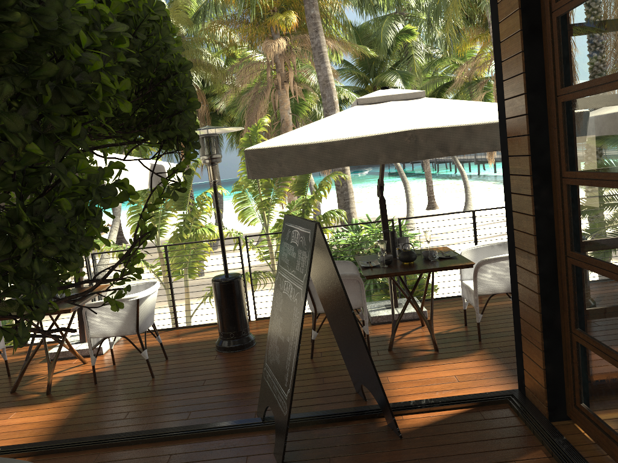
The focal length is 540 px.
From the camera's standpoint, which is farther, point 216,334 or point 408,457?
point 216,334

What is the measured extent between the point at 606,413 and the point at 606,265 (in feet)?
2.71

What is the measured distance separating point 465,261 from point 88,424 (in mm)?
3230

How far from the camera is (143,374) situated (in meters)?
4.85

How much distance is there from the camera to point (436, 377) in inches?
161

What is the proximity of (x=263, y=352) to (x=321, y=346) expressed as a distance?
559 millimetres

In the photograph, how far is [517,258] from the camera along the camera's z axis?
3.44 meters

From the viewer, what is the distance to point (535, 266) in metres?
3.17

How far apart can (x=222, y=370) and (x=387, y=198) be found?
46.2 meters

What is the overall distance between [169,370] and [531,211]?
134 inches

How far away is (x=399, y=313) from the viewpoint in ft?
18.1

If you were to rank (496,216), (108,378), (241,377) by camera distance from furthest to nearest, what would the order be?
(496,216) → (108,378) → (241,377)

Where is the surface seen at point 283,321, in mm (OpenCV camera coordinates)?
(-164, 642, 3420)

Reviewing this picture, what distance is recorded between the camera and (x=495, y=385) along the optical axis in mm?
3839

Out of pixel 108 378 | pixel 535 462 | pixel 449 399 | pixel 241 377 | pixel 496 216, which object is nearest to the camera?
pixel 535 462

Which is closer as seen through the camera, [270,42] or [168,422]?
[168,422]

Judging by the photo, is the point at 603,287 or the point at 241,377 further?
the point at 241,377

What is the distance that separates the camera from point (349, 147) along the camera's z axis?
3.68 meters

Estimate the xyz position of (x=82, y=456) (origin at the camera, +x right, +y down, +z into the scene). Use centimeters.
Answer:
(-147, 154, 349)

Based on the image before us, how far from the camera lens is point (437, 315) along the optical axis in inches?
220

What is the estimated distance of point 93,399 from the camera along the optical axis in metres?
4.42

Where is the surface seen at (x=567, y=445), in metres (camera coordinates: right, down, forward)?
(1.42, 1.24, 2.95)

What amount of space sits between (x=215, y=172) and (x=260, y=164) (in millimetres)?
1557
